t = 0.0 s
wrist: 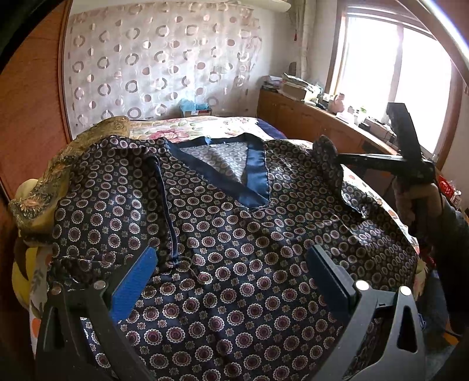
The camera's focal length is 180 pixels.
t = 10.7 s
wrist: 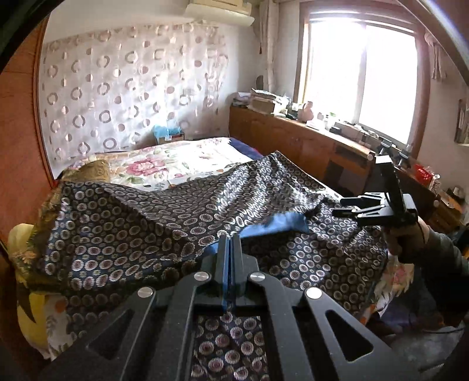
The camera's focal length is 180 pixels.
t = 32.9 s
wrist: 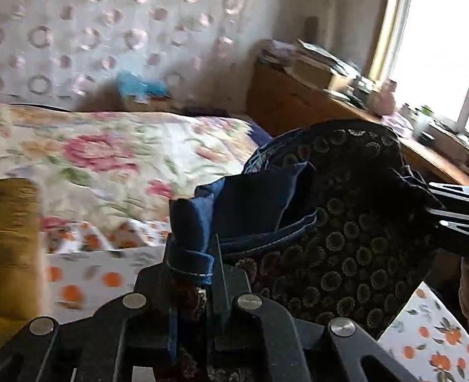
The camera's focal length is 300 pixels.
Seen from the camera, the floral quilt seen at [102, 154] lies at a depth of 885 mm.
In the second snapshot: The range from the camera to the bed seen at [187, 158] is 1108 mm.
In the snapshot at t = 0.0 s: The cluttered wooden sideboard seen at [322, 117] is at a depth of 1373 mm.
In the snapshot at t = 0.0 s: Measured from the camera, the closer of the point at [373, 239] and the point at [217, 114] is the point at [373, 239].
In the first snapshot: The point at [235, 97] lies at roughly 1977 mm from the camera.
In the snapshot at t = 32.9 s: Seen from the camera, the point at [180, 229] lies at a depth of 86 mm.
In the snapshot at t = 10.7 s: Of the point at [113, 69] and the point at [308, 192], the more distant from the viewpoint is the point at [113, 69].
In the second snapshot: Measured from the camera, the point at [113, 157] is 1041 mm away.
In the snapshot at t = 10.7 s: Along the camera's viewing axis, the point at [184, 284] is 71 mm out.
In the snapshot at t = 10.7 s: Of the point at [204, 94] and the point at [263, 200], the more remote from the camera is the point at [204, 94].
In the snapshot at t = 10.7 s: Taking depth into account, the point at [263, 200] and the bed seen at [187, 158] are 870 mm apart.
